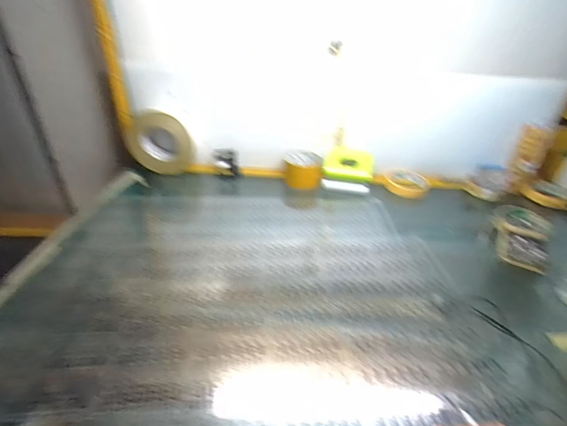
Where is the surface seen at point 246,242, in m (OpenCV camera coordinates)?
(-0.062, 0.050, 0.535)

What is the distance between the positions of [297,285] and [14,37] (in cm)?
83.1

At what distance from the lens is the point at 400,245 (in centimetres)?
54.7

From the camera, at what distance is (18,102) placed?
81.4 cm

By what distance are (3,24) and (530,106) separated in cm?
116.2

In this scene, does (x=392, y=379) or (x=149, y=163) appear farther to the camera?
(x=149, y=163)

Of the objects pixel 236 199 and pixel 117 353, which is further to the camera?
pixel 236 199

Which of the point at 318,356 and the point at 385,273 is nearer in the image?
the point at 318,356

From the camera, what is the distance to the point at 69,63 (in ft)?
2.389

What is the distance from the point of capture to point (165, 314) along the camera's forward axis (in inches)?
16.05

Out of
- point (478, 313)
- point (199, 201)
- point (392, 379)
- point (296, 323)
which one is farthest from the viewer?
point (199, 201)

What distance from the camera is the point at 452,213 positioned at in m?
0.764

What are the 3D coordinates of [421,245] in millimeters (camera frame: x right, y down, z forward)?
(238, 56, 548)

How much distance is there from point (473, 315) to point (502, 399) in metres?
0.298

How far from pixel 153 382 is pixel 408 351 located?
0.947 ft

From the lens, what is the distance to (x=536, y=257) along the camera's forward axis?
1.691 feet

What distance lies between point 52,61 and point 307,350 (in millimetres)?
815

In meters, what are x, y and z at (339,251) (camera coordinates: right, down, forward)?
(0.093, 0.064, 0.531)

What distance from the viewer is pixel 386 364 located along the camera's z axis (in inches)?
14.24

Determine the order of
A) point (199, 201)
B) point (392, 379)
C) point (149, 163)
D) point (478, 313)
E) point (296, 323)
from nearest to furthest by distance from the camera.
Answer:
point (392, 379)
point (296, 323)
point (478, 313)
point (149, 163)
point (199, 201)

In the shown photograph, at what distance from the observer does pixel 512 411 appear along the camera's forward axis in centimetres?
32.2

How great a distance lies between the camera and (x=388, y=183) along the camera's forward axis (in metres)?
0.718

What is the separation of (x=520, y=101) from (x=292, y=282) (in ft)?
2.154
